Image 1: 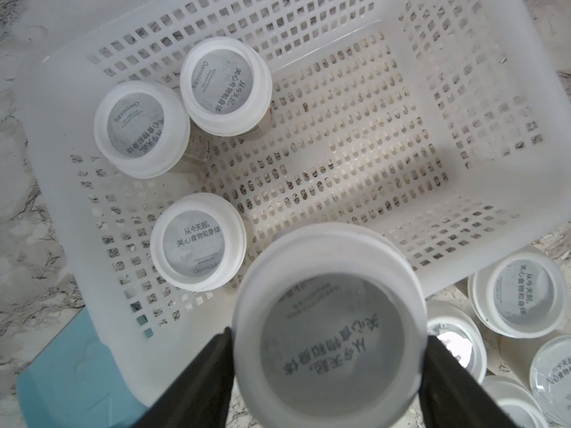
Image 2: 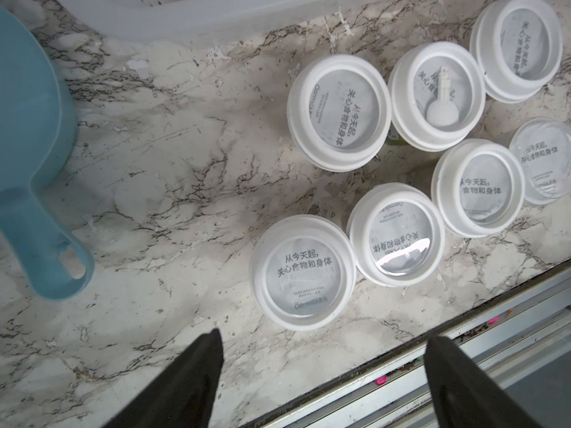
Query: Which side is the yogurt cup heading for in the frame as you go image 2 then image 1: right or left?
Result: left
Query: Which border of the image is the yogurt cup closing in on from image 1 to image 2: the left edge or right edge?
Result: right edge
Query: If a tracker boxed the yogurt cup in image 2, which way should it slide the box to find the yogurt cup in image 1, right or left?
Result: left
